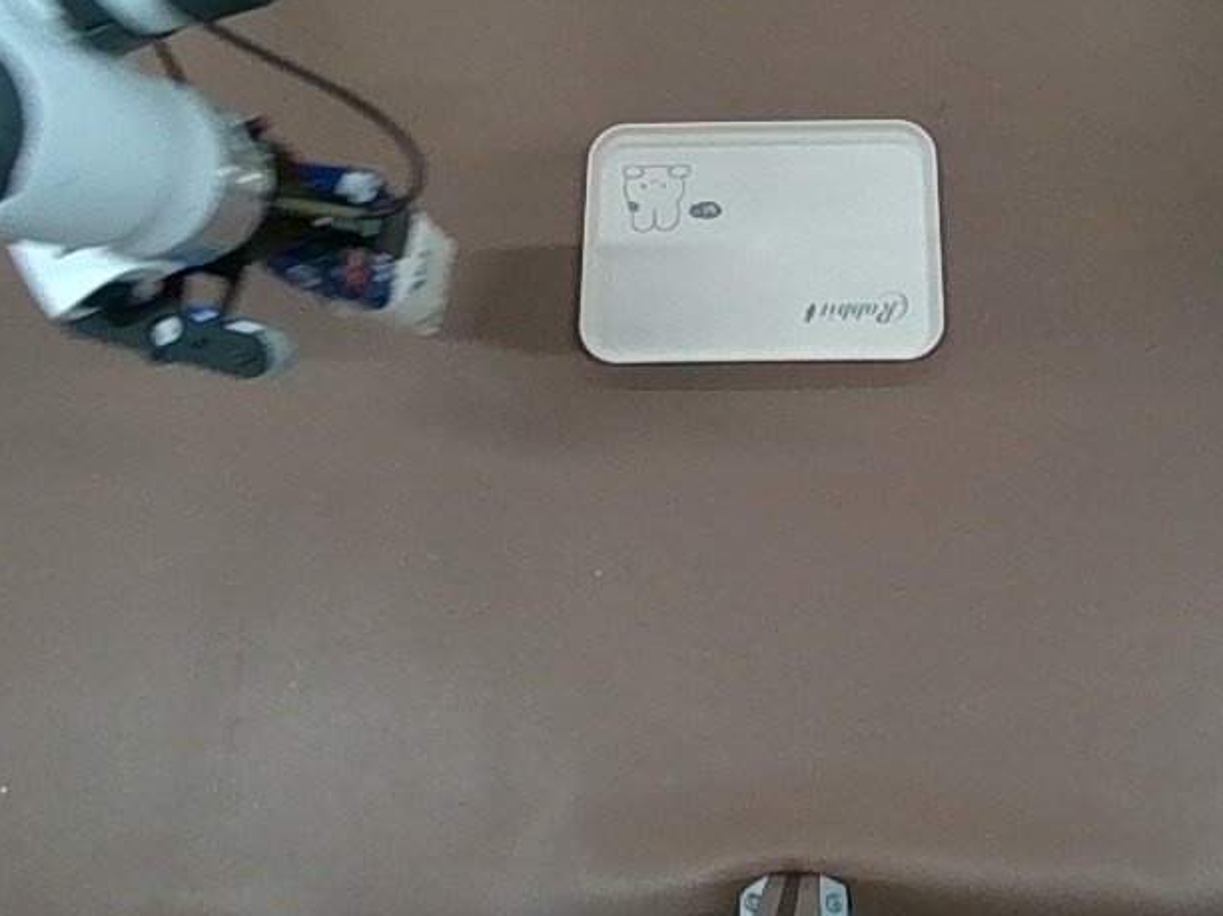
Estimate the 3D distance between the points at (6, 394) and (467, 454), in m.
0.398
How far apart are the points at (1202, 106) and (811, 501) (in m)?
0.499
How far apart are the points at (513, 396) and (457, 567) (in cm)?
14.5
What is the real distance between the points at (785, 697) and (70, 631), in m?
0.566
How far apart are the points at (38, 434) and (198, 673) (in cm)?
25.3
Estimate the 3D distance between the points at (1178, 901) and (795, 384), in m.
0.474
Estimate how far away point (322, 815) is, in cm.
98.7
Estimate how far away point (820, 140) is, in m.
1.165
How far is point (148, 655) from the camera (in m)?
1.029
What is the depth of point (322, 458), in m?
1.082
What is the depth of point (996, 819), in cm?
97.2
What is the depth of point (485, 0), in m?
1.238
